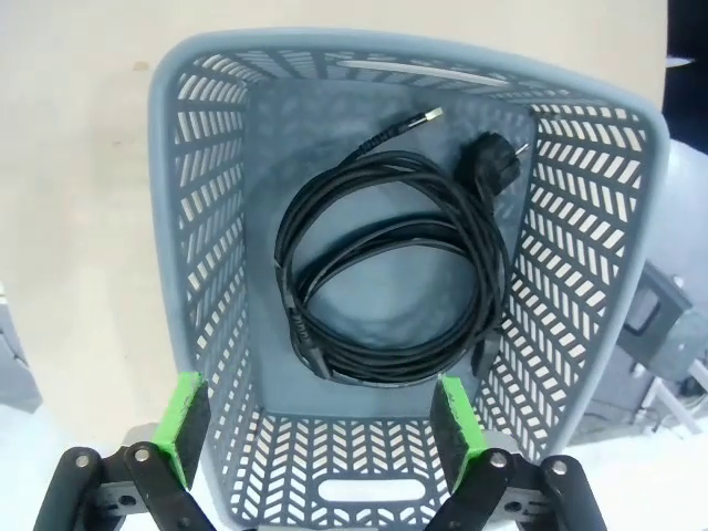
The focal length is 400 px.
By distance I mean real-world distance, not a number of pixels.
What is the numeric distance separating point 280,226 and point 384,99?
0.11 m

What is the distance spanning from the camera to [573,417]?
21.4 cm

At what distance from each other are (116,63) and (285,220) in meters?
0.17

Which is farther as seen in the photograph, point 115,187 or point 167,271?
point 115,187

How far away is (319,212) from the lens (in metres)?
0.25

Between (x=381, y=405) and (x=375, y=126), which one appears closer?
(x=375, y=126)

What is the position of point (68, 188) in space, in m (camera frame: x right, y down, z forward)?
(-0.229, -0.074, 0.272)

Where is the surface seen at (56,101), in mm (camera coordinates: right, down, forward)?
(-231, -141, 241)

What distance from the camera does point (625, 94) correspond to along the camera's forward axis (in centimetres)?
13.4

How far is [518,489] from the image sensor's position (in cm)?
8.4

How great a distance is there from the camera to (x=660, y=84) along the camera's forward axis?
0.685 ft

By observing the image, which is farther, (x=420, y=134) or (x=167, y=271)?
(x=420, y=134)

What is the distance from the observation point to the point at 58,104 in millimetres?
242

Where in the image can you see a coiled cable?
(388, 277)

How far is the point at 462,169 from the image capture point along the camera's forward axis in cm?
24.9

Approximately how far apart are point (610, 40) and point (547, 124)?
0.292ft

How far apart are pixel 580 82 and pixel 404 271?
0.18m

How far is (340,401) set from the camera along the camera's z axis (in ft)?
1.11
